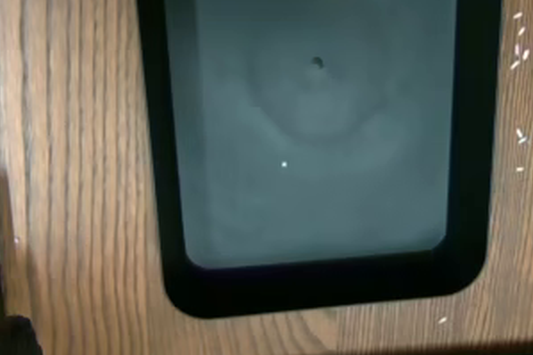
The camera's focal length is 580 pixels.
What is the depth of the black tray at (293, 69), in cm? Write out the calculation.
True span ≈ 20.6 cm
Opposite edges: (145, 69), (496, 69)
Span in pixels = 496 - 145 = 351 px
Distance from the camera = focal length * true span / span in pixels = 580 * 20.6 / 351 = 34.0 cm
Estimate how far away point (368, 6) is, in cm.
33.1
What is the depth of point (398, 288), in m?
0.37
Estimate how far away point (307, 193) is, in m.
0.35
